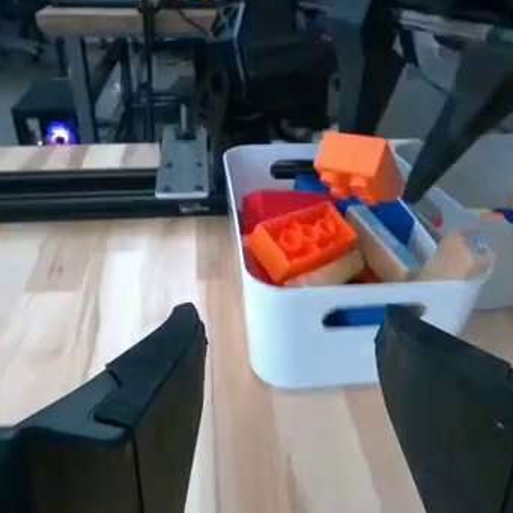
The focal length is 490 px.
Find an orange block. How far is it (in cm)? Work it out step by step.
Location: (354, 164)
Edges: (314, 162), (399, 174)
Size in pixels = √((399 − 314)² + (174 − 162)²) = 86 px
True size ≈ 4.3 cm
Depth = focal length × true size / size in pixels = 490 × 4.3 / 86 = 24.5 cm
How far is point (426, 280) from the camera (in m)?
0.279
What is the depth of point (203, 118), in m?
0.444
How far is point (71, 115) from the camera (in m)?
1.848
